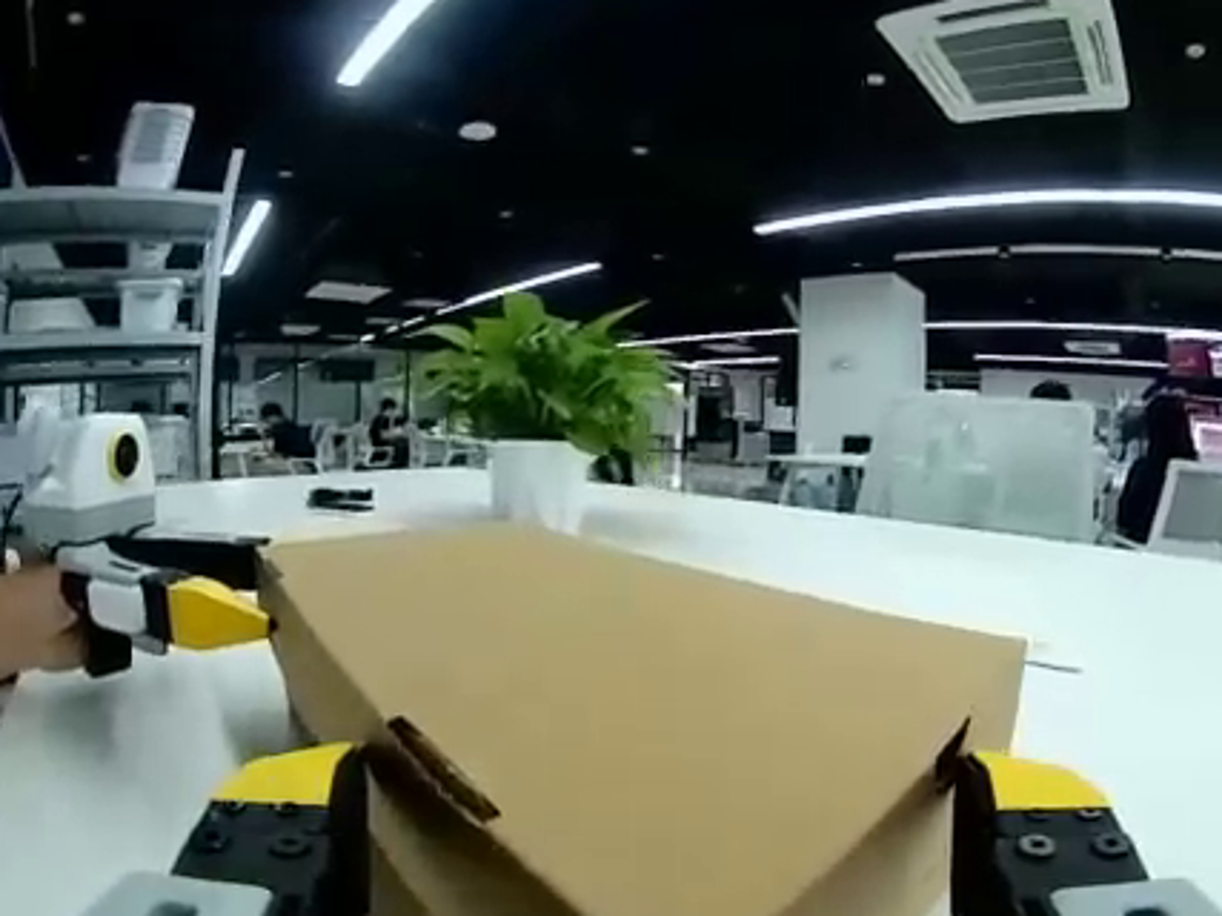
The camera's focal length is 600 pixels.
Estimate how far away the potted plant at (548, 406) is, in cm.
84.5
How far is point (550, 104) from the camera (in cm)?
275.3
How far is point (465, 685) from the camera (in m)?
0.133
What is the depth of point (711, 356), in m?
5.356
